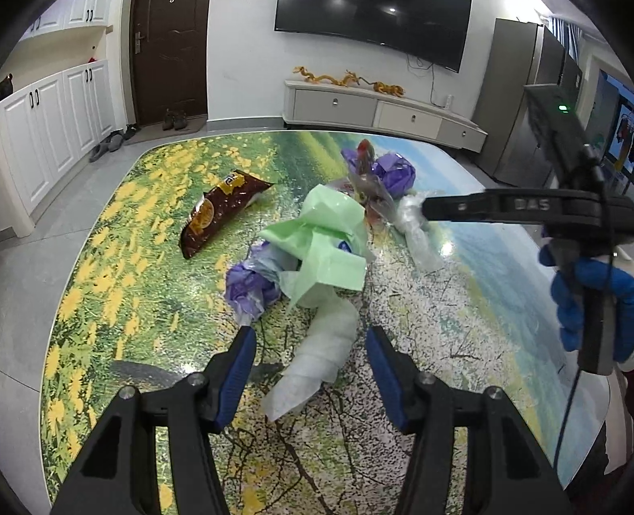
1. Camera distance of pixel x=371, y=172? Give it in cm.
approx. 25.4cm
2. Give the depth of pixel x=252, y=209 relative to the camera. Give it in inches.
approx. 9.0in
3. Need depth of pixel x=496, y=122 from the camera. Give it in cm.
approx. 157.3cm
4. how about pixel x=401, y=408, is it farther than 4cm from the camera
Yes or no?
yes
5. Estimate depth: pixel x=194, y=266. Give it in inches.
approx. 6.8in
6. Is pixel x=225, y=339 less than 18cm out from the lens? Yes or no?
yes
